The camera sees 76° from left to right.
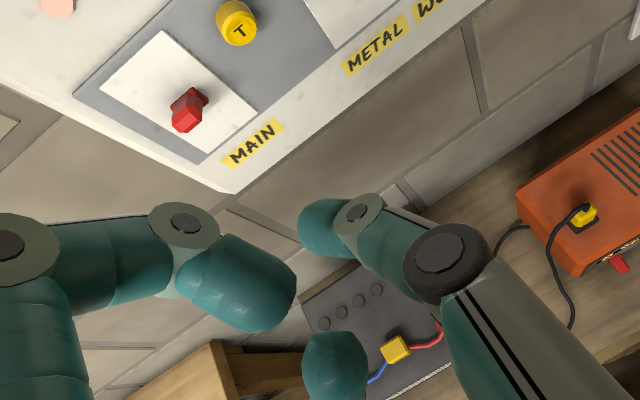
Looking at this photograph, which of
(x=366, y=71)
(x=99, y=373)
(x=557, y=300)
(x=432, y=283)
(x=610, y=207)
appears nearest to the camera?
(x=432, y=283)

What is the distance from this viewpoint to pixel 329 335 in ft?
0.357

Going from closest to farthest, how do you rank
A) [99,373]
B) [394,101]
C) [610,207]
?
[394,101]
[610,207]
[99,373]

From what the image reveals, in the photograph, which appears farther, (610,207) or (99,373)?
(99,373)

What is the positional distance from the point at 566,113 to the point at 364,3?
2.148 feet

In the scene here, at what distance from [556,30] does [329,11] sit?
1.423 feet

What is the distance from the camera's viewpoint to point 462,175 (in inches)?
29.37

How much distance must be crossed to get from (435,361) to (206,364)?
47.7 cm

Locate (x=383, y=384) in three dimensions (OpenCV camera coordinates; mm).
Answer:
(87, 252, 559)

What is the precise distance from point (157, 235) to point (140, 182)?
354 mm

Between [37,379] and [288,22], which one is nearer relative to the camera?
[37,379]

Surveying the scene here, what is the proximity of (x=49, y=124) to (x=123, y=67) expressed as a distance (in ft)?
0.564

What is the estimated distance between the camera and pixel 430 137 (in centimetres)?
59.2

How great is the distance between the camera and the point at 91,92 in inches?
7.96

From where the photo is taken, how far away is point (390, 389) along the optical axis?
0.553 metres

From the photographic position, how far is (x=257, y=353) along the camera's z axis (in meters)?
0.975

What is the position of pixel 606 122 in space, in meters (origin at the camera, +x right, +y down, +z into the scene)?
(0.489, -0.132, 0.700)

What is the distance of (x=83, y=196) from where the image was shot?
38.9 cm

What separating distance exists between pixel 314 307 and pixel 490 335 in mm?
595

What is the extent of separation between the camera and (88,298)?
0.075m

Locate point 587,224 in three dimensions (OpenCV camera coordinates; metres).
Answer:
(0.355, 0.033, 0.545)

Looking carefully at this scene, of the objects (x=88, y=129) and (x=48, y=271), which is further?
(x=88, y=129)

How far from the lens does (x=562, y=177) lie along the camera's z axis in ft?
1.917
